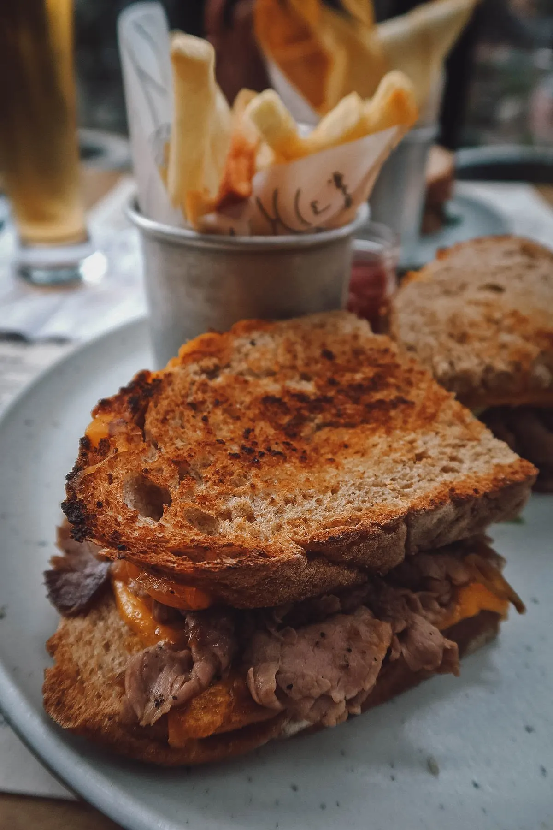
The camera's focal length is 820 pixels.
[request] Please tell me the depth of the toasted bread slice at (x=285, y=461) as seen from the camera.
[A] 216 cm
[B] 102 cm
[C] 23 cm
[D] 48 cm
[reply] C
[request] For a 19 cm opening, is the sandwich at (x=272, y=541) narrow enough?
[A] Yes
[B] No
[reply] A
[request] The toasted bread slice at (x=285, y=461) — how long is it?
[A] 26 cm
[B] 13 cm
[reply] B
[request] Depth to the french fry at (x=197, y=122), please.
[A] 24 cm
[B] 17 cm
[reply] A
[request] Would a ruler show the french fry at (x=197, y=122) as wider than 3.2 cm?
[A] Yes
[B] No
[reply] B
